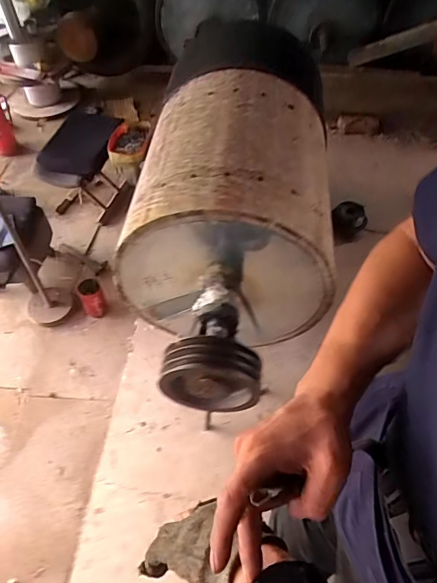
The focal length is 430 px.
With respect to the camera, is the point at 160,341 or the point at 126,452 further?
the point at 160,341

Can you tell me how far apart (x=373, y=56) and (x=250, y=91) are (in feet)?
4.182

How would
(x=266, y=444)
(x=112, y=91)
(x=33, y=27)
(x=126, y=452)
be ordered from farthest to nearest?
(x=112, y=91) → (x=33, y=27) → (x=126, y=452) → (x=266, y=444)

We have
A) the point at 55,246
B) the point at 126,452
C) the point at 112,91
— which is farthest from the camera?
the point at 112,91

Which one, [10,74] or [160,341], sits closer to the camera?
[160,341]

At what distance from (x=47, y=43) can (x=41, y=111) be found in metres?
0.322

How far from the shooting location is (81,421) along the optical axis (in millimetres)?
1377

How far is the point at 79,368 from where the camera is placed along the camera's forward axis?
4.909 feet

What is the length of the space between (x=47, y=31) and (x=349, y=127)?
1.584 metres

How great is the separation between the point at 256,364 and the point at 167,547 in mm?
624

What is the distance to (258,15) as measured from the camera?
7.116 ft

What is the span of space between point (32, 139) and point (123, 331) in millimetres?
1312

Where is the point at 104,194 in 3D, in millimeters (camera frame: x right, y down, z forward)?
(-520, -442, 1965)

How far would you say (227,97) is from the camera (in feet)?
4.005

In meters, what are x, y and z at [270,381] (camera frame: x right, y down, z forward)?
(0.173, 0.303, 1.445)

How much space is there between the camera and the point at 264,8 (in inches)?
85.05

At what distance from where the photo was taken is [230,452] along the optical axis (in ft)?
4.251

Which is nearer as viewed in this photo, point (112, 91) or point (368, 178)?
point (368, 178)

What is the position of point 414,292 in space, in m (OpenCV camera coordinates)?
(0.192, 0.001, 0.423)

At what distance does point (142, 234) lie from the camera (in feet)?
3.341

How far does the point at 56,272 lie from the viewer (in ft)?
5.451

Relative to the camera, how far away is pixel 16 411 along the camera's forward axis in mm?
1391

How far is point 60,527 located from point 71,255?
0.996m
